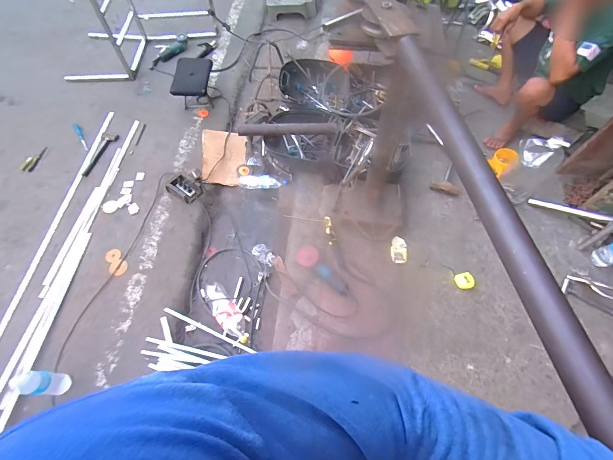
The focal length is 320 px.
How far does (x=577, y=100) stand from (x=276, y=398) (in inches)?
79.24

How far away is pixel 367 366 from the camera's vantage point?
0.851 ft

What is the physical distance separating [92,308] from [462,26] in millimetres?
2686

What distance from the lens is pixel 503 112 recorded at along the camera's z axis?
5.890 ft

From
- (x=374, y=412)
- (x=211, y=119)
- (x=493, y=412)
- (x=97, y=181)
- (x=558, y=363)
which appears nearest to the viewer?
(x=374, y=412)

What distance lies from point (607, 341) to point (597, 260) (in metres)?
0.373

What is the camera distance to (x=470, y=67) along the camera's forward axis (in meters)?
2.007

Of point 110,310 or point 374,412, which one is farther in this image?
point 110,310

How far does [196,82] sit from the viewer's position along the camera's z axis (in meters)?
1.921

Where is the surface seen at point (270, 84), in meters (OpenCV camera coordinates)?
(-0.238, -0.969, 2.114)

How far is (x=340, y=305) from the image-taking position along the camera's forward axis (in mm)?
1325

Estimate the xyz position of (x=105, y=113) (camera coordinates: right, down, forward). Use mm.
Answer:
(-1270, -739, 2004)

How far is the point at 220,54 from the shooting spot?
237.7 cm

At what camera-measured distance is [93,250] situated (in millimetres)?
1606

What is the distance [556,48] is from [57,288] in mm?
2427

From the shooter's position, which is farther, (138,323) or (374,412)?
(138,323)

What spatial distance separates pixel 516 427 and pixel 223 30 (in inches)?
113.68

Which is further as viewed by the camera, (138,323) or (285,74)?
(285,74)

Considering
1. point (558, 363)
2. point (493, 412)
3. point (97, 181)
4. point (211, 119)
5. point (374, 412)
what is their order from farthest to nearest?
point (211, 119), point (97, 181), point (558, 363), point (493, 412), point (374, 412)

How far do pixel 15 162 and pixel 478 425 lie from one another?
8.068 ft

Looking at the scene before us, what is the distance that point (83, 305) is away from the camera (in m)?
1.455

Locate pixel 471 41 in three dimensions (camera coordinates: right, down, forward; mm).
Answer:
(1122, -1281, 2155)

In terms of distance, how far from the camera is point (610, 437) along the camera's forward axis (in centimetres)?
32.7
